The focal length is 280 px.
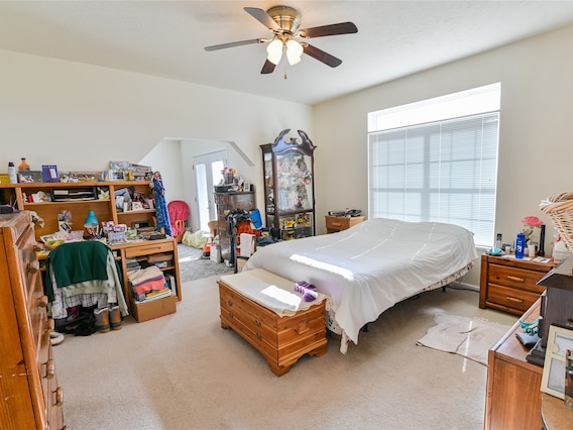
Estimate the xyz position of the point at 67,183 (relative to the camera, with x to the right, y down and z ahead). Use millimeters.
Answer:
(-2316, -337, 3111)

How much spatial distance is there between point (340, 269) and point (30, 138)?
11.3 feet

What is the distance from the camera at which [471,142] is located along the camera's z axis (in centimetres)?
338

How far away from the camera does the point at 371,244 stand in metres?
3.29

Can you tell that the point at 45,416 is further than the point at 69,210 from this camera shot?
No

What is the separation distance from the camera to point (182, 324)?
2.97 meters

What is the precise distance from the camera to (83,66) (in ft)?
10.7

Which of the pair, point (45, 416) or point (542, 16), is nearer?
point (45, 416)

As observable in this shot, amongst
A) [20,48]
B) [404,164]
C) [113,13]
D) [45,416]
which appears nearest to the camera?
[45,416]

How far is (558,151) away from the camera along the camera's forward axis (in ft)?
9.06

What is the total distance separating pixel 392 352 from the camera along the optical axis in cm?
230

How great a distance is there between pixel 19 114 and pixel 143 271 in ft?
6.59

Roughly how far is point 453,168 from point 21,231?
4.05m

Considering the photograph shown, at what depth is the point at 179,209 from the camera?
23.1 ft

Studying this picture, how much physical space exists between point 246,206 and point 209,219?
2.35m

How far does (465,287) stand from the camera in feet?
11.6

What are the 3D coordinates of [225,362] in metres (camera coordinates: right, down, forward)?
(-0.48, 1.18, 2.29)

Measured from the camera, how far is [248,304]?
2337mm

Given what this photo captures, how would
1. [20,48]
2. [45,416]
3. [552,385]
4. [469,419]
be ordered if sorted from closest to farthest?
[552,385] → [45,416] → [469,419] → [20,48]

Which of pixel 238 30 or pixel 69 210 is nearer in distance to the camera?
pixel 238 30

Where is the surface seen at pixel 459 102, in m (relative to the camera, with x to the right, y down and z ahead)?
(2.20, -1.43, 3.53)

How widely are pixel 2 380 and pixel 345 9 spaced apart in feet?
9.35

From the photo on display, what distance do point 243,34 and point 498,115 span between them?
2.90m
